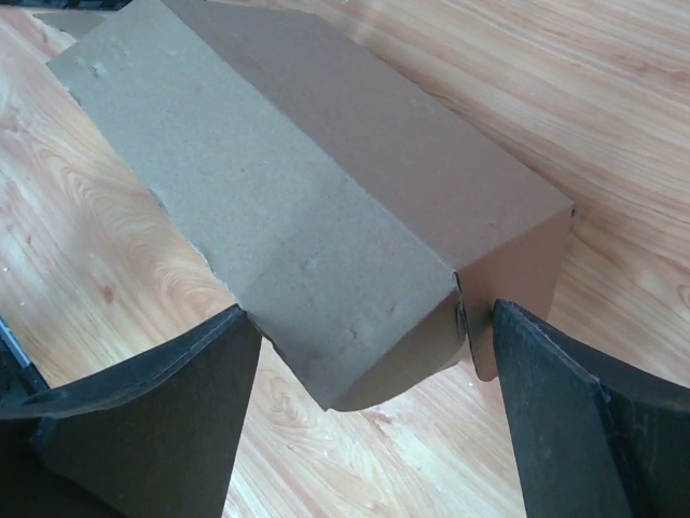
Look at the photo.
<question>how far sideways is the cardboard located at 366,220 from the tool tip
Measure in m.</question>
<answer>Right by 0.003 m.</answer>
<question>How much approach distance remains between the fingertips and the cardboard located at 366,220, in m?</question>
<answer>0.012 m.</answer>
